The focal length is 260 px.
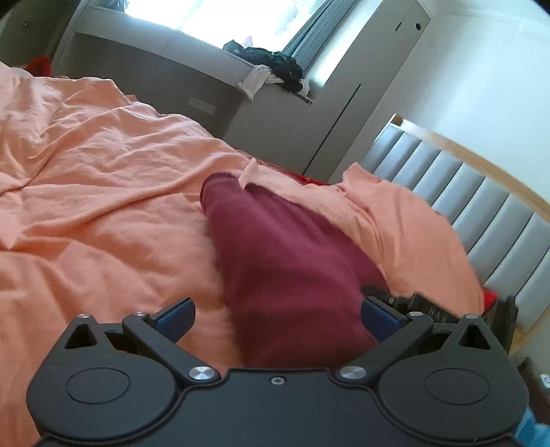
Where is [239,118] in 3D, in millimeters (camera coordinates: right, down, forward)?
(-267, -818, 1609)

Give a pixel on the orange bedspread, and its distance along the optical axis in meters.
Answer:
[86,193], 0.219 meters

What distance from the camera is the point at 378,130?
6.058ft

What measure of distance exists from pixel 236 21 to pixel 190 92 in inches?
33.20

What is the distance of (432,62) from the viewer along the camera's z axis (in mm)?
1455

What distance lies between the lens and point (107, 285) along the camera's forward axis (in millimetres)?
139

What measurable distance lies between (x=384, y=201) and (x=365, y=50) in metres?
1.60

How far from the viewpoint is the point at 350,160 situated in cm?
203.2

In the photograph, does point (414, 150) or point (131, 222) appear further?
point (414, 150)

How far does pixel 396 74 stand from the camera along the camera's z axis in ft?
5.73

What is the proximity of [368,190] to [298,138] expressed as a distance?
118.5 centimetres

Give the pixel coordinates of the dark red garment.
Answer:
(292, 261)

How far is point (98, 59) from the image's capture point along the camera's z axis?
1.26 m

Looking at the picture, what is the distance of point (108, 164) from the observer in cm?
28.3

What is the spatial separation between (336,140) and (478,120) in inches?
45.60

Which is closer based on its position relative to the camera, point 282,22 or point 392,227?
point 392,227

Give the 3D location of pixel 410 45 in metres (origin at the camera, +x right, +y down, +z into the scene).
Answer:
(1.175, -1.719, 1.585)

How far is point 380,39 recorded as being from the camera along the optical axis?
1509 mm

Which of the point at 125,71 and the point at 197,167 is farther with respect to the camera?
the point at 125,71
